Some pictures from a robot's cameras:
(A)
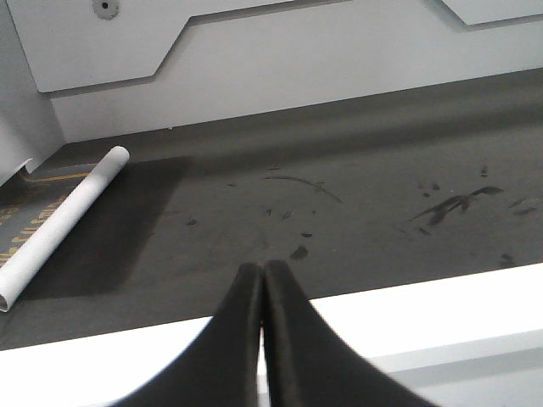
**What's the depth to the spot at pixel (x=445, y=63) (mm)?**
1015 mm.

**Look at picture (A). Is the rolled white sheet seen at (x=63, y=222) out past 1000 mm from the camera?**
Nope.

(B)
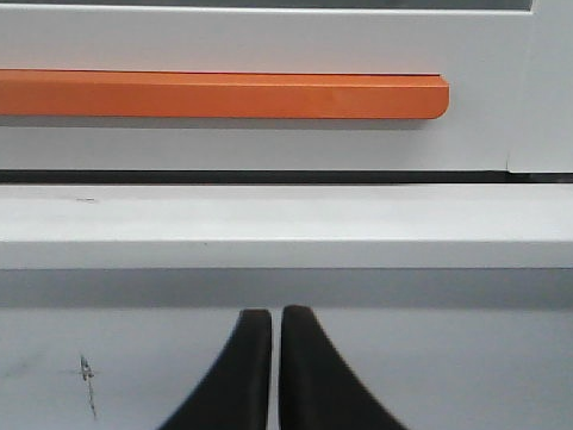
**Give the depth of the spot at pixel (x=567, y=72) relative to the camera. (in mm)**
The depth is 369 mm.

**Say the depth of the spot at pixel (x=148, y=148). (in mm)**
370 mm, roughly.

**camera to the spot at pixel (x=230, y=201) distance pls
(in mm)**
It's roughly 365 mm from the lens.

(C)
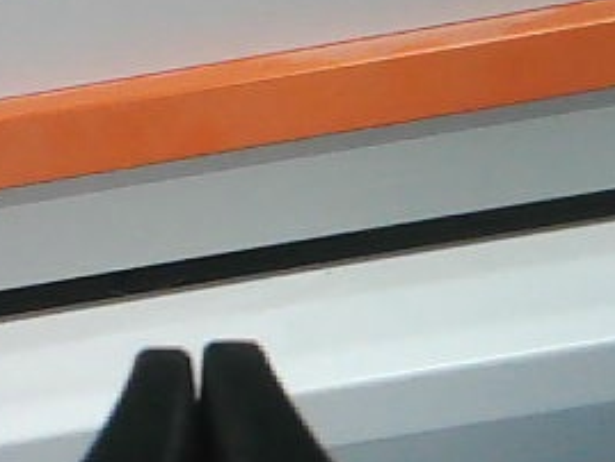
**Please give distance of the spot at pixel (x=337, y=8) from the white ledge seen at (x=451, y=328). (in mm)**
Straight line: 98 mm.

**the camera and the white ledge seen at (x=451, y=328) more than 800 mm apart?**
Nope.

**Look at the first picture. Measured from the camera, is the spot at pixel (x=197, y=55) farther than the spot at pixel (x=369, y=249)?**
Yep.

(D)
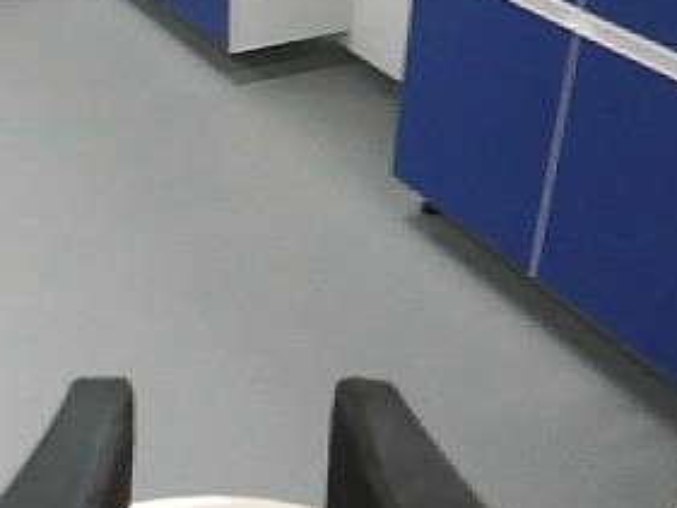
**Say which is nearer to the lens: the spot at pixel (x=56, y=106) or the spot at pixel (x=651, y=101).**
It's the spot at pixel (x=651, y=101).

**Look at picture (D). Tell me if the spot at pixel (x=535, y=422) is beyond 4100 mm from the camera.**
Nope.

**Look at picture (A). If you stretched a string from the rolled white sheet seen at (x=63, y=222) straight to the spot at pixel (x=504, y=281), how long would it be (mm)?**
About 495 mm.

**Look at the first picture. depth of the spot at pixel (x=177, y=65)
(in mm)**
970 mm from the camera.

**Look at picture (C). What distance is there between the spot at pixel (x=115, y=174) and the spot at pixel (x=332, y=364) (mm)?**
My estimate is 85 mm.

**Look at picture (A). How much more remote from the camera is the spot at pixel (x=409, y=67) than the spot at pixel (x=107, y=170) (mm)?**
Around 310 mm, I think.

